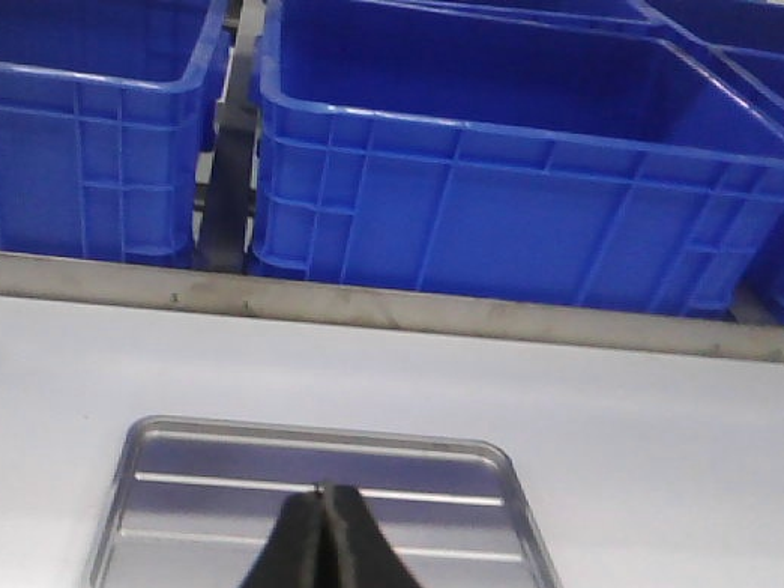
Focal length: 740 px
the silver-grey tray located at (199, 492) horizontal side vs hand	Left.
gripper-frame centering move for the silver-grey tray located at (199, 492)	Left: 0.067 m and down: 0.154 m.
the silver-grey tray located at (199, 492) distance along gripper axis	0.263 m.
